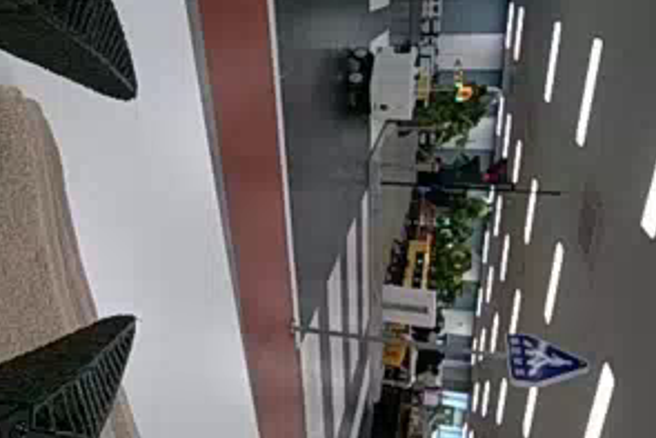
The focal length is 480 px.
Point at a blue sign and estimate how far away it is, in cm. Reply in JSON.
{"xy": [543, 365], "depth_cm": 302.2}
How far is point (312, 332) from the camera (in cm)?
358.5
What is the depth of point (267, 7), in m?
2.82
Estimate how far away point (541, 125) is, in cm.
844.2
